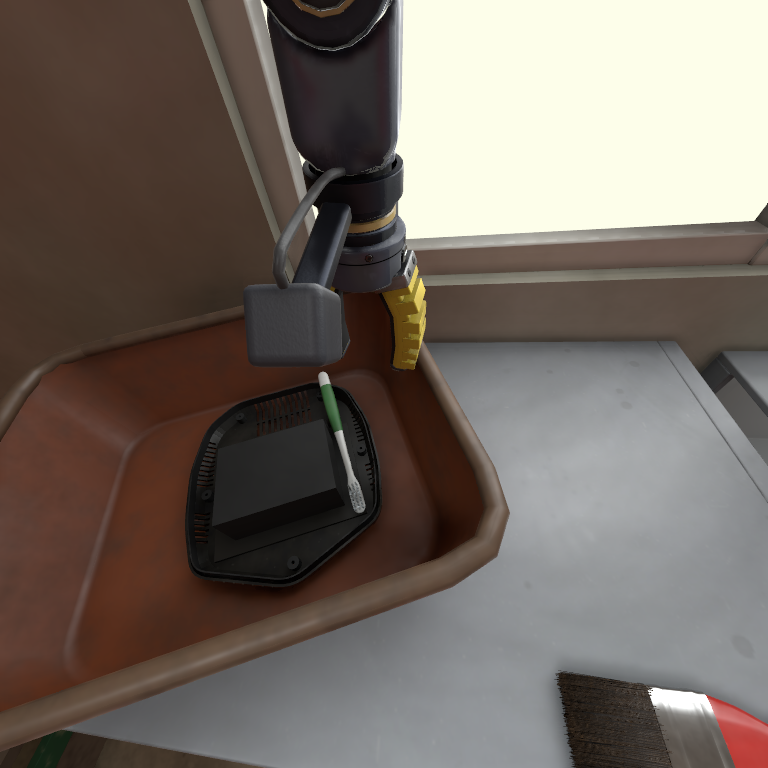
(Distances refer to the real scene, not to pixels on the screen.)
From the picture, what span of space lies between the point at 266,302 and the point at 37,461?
0.394 meters

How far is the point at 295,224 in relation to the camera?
0.088 metres

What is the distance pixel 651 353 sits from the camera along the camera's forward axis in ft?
1.438

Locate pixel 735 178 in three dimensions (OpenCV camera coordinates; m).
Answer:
(0.393, -0.230, 0.351)

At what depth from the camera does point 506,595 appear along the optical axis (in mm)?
276

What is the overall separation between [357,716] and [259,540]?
0.526 ft

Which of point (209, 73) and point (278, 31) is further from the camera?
point (209, 73)

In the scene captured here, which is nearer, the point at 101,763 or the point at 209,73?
the point at 209,73

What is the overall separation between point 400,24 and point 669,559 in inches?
16.23

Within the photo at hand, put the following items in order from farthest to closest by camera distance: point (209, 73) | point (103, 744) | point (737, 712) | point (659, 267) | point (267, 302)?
point (103, 744) > point (659, 267) > point (209, 73) > point (737, 712) > point (267, 302)

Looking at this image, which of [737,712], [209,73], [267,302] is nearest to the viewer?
[267,302]

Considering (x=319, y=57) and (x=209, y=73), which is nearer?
(x=319, y=57)

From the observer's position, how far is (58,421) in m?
0.343

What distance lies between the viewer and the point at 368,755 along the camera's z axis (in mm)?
224

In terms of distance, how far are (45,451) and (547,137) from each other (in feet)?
2.040

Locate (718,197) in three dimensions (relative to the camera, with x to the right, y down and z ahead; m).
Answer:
(0.391, -0.218, 0.366)

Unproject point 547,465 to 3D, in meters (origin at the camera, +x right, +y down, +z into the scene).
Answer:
(0.182, 0.091, 0.349)

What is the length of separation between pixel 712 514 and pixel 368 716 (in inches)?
14.04

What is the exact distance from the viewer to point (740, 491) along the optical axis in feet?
1.024

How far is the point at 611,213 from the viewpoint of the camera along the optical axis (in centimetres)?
38.9

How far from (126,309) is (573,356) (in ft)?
2.285

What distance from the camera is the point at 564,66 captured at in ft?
0.979

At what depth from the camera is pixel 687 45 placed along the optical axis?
28.1 centimetres
